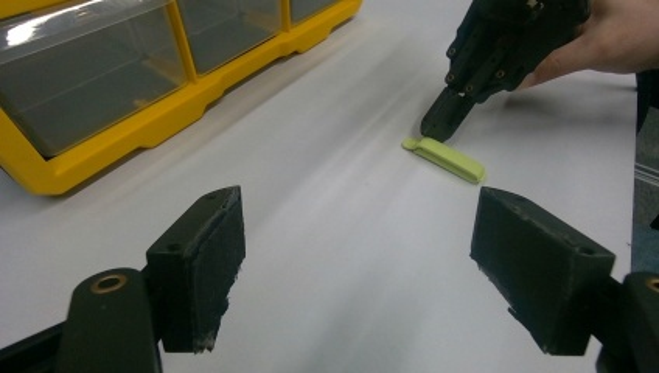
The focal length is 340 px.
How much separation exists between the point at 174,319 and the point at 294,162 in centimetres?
20.0

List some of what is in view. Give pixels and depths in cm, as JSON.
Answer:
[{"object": "bar", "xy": [445, 159], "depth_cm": 25.7}]

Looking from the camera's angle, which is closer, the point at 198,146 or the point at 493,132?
the point at 198,146

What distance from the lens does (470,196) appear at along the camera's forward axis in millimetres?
247

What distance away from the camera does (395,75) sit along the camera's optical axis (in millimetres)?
350

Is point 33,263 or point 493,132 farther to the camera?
point 493,132

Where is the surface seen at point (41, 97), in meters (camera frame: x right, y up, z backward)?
(-0.170, 0.053, -0.198)

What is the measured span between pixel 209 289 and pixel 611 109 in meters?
0.404

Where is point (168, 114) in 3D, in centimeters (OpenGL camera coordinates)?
(-12.7, 5.7, -26.4)

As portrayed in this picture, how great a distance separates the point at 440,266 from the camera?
0.209 meters

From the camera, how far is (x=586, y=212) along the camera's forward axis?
243mm

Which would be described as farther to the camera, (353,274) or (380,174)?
(380,174)

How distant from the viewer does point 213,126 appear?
286 millimetres

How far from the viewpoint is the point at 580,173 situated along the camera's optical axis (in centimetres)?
26.8

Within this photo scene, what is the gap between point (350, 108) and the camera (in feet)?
1.018

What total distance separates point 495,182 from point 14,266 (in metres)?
0.323

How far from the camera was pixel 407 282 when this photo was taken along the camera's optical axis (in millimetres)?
202

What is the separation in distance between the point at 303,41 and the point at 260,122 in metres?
0.125
